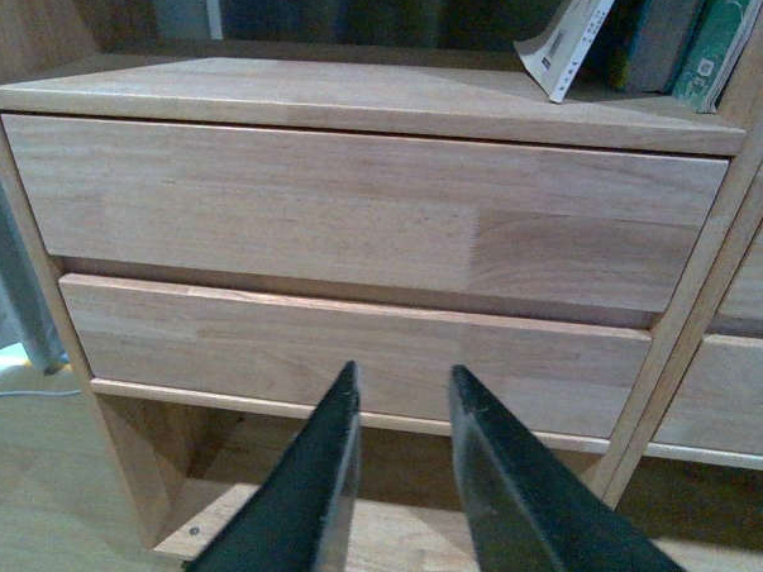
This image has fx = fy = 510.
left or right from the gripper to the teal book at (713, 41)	right
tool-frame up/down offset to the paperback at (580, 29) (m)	up: 0.041
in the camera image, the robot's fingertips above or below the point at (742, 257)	below
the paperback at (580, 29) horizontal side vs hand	right
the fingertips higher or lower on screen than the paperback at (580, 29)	lower
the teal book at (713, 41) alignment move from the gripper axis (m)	right: 0.253, then up: 0.034
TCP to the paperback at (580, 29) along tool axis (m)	0.335
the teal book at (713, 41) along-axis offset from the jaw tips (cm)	32.6
